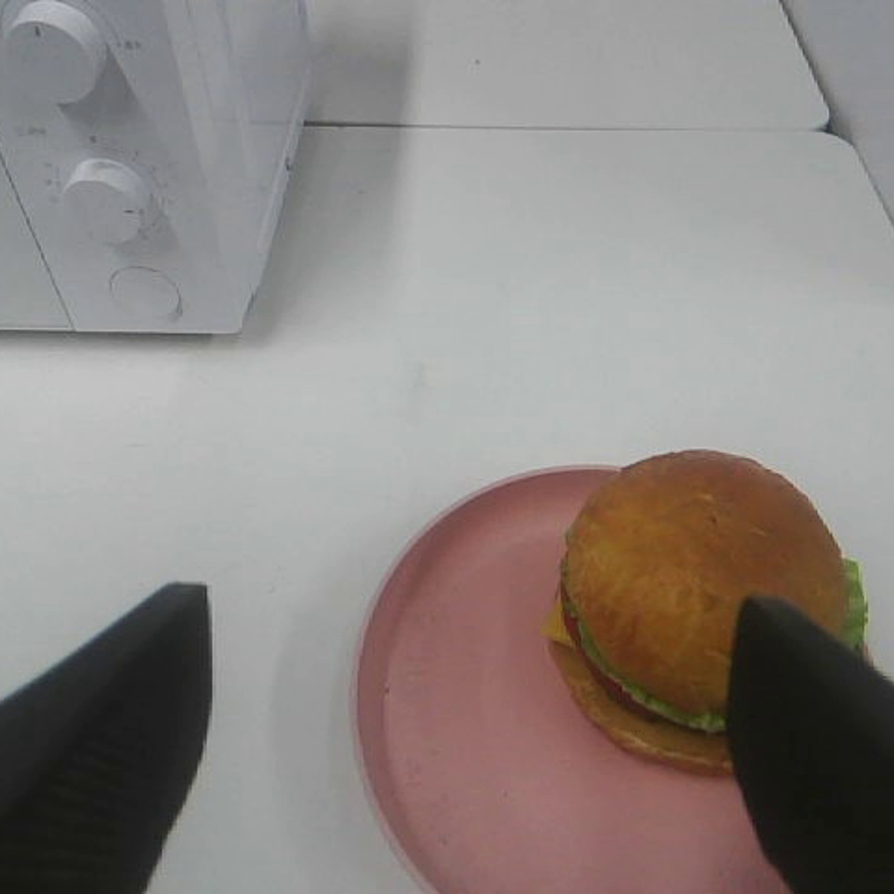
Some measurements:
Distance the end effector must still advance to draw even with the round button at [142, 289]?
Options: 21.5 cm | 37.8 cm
37.8 cm
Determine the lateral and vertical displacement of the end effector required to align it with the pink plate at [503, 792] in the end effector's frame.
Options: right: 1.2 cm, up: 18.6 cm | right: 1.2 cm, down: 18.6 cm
right: 1.2 cm, down: 18.6 cm
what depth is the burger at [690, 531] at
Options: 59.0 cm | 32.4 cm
32.4 cm
